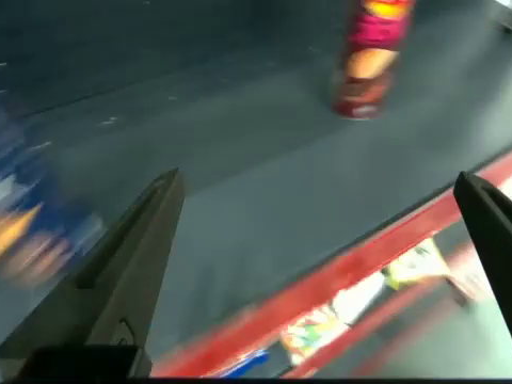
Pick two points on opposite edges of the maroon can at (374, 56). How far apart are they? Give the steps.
Actual span ≈ 5.4 cm
Opposite edges: (347, 49), (393, 62)
Span in the image = √((393 − 347)² + (62 − 49)²) = 48 px
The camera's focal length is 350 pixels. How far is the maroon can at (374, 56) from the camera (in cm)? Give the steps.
Depth = focal length × actual span ÷ span in the image = 350 × 5.4 ÷ 48 = 39.4 cm
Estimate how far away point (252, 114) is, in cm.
45.3
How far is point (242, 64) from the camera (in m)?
0.466
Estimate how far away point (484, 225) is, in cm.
10.7
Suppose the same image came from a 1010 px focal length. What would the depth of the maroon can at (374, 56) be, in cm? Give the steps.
Depth = focal length × actual span ÷ span in the image = 1010 × 5.4 ÷ 48 = 113.6 cm
